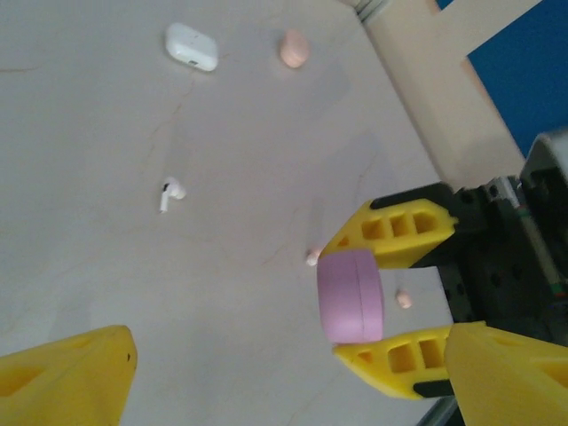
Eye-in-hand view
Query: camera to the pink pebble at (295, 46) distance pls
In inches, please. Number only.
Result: 19.5
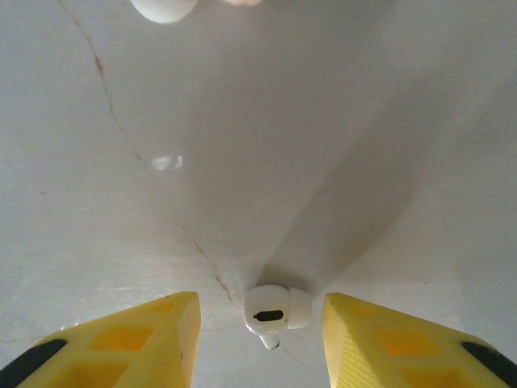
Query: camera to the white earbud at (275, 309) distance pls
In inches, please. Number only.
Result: 3.9
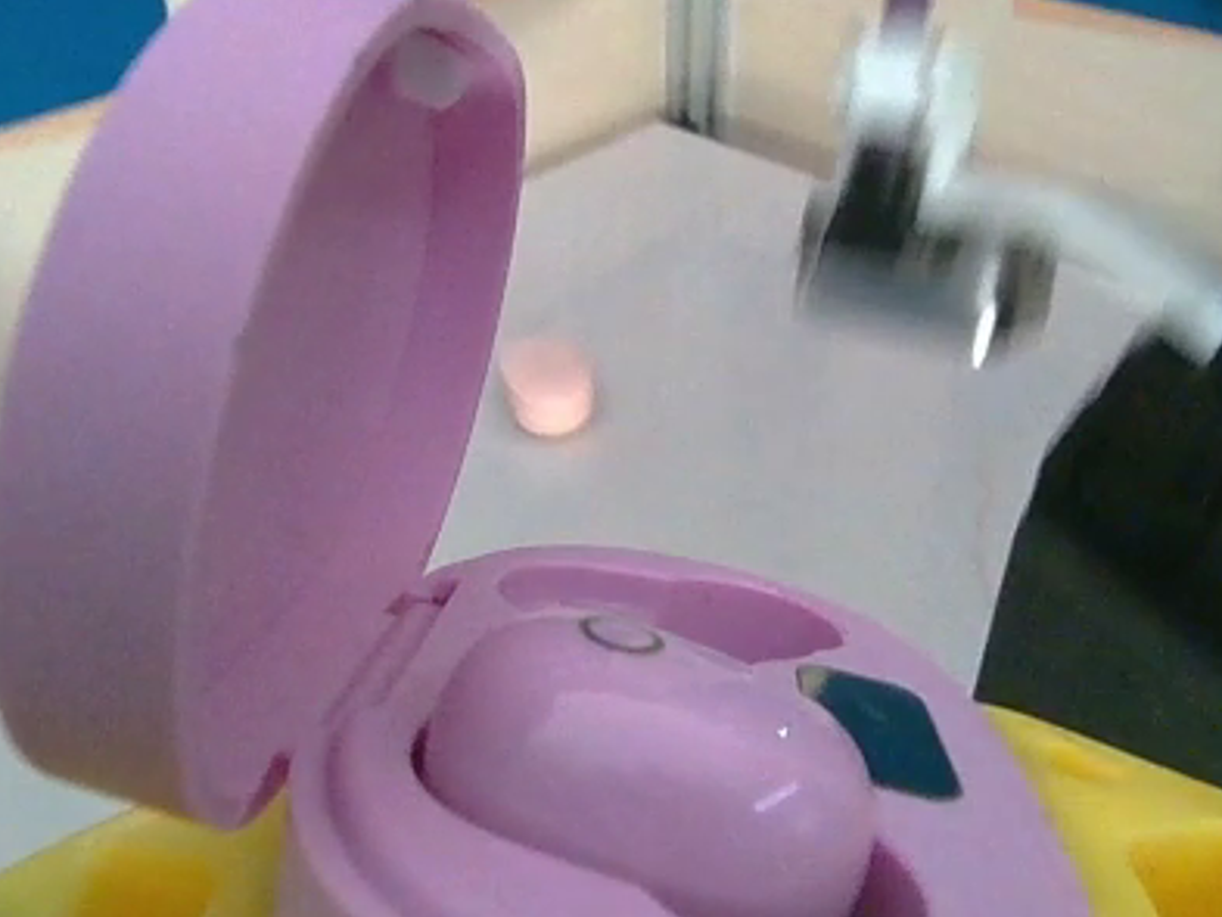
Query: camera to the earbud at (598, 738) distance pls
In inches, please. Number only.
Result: 2.0
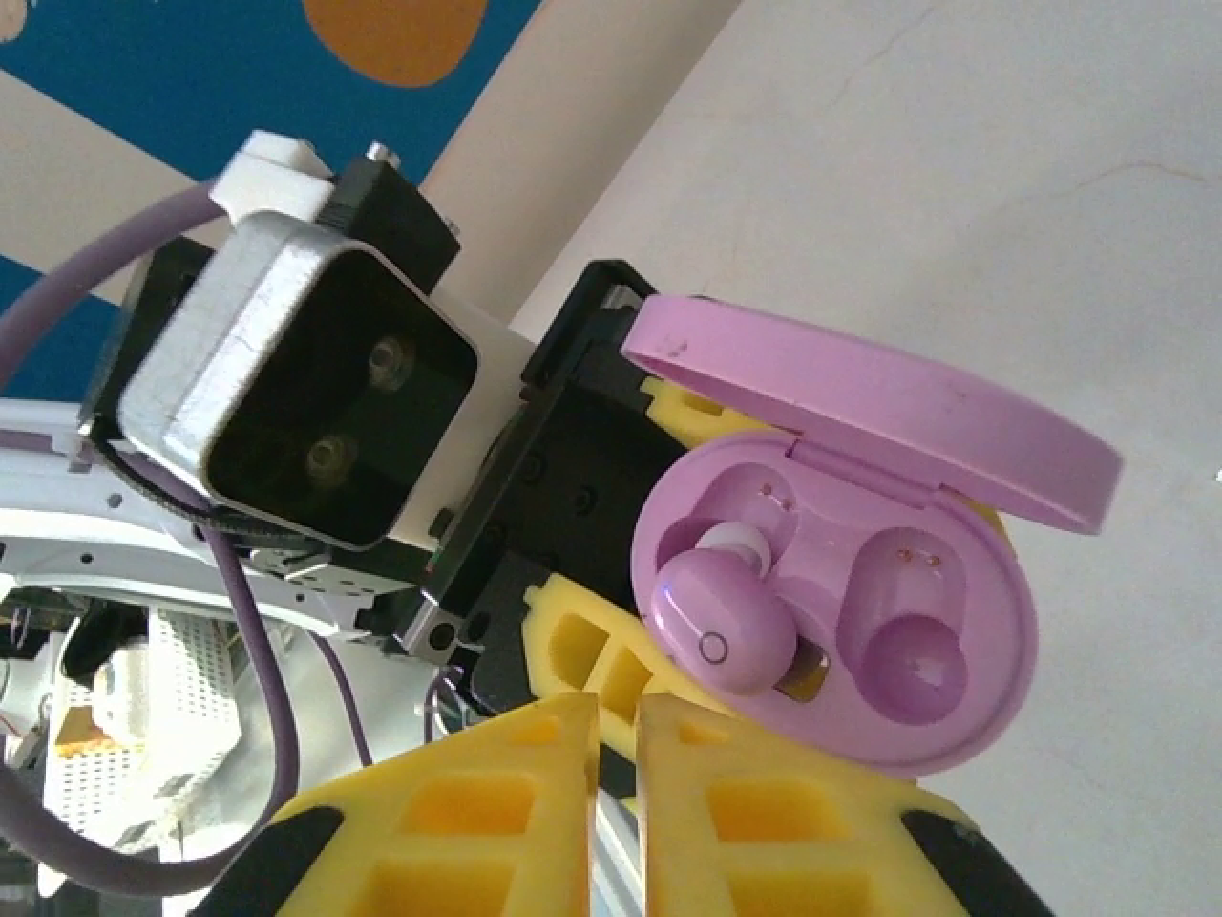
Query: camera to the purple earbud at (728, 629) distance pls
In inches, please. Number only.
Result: 4.1
